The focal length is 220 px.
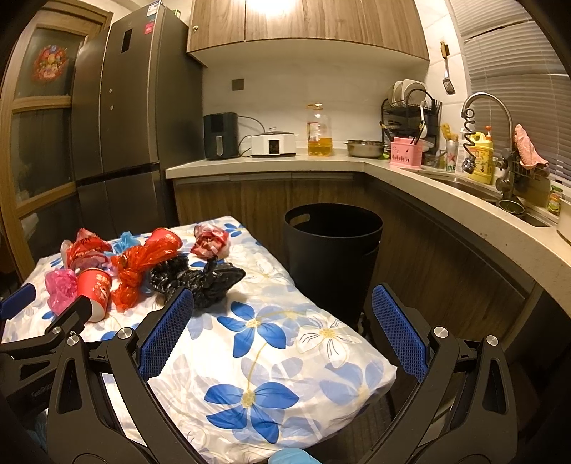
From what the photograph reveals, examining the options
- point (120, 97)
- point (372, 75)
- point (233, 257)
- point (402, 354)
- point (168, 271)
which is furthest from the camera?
point (372, 75)

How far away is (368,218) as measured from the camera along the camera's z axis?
515mm

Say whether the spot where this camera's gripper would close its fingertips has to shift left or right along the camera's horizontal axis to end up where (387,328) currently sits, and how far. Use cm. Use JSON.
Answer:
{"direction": "right", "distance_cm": 5.0}

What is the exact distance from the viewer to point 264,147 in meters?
1.161

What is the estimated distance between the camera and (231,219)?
69.8 centimetres

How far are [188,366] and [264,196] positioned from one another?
0.879m

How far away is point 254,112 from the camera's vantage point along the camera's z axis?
1373 millimetres

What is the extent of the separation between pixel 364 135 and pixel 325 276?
135.7cm

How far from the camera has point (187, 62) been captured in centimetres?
98.4

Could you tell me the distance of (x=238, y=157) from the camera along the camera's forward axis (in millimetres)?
1318

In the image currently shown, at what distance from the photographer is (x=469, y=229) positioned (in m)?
0.314

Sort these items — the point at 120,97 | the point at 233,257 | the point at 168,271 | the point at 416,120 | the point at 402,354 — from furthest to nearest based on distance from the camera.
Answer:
1. the point at 416,120
2. the point at 120,97
3. the point at 233,257
4. the point at 168,271
5. the point at 402,354

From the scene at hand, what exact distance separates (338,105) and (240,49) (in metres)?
0.779

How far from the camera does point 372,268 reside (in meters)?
0.447

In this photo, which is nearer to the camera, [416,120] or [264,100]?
[416,120]

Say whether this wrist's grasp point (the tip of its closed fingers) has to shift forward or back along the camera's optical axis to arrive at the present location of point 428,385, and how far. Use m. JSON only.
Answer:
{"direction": "back", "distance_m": 0.088}

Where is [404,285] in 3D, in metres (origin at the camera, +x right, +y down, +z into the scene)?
(0.389, 0.188, 0.602)

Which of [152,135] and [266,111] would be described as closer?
[152,135]

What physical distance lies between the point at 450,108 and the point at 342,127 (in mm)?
786

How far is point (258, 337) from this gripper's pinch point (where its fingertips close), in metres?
0.179

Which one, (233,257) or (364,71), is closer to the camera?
(233,257)

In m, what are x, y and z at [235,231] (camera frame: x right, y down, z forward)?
(-0.136, 0.013, 0.616)

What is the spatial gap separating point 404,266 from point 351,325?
0.268 m

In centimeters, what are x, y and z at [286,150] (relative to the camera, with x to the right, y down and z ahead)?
(2.0, -43.6, 118.9)

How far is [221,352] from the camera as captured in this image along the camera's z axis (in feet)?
0.792

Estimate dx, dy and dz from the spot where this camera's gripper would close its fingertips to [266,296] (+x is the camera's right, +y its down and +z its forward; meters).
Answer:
(-0.029, 0.079, 0.220)

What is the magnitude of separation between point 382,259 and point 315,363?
0.668 metres
